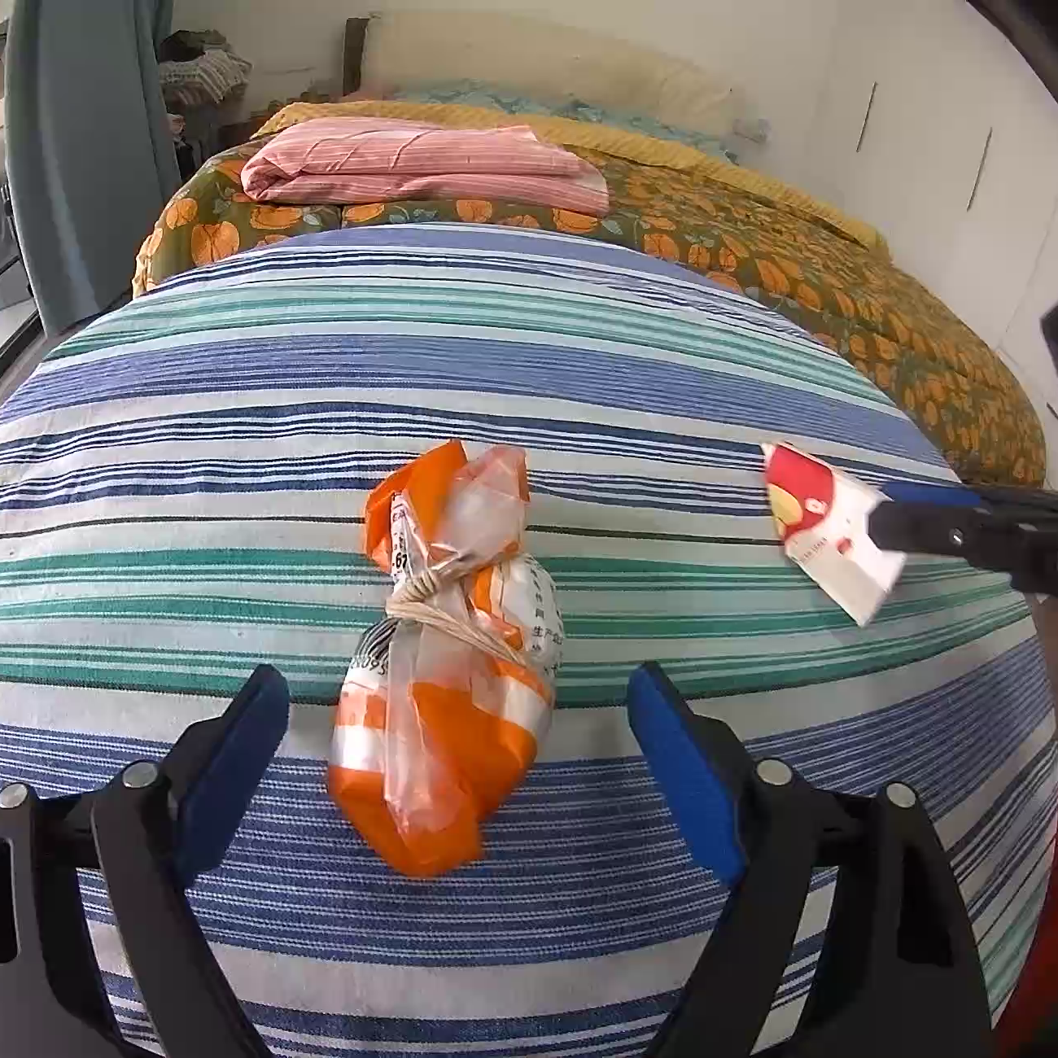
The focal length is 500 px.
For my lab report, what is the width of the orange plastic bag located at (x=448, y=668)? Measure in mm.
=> 42 millimeters
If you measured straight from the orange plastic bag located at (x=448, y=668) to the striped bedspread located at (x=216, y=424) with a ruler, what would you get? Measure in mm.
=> 147 millimeters
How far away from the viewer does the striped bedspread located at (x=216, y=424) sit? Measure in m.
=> 0.180 meters
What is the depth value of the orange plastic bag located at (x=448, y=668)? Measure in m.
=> 0.096 meters
